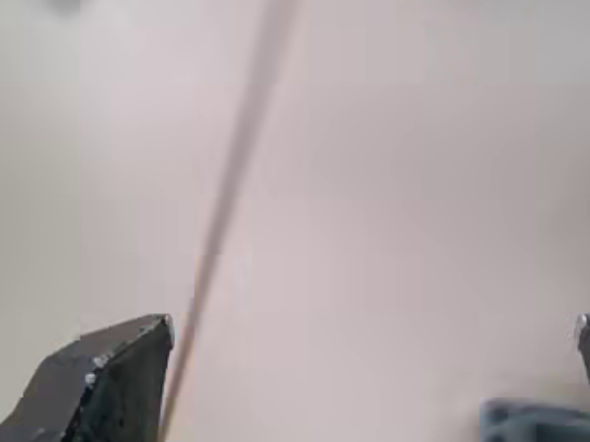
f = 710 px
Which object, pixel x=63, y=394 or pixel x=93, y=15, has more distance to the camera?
Pixel x=93, y=15
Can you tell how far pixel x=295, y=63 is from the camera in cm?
Roughly 26.9 centimetres
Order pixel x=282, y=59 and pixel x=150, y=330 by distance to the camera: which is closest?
Pixel x=150, y=330
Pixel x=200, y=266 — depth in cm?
Roughly 24.2 centimetres
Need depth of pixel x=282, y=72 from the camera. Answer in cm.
Roughly 26.9 centimetres
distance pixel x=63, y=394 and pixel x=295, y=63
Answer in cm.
Roughly 21.4 centimetres
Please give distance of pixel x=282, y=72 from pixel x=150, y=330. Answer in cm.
Roughly 18.8 centimetres
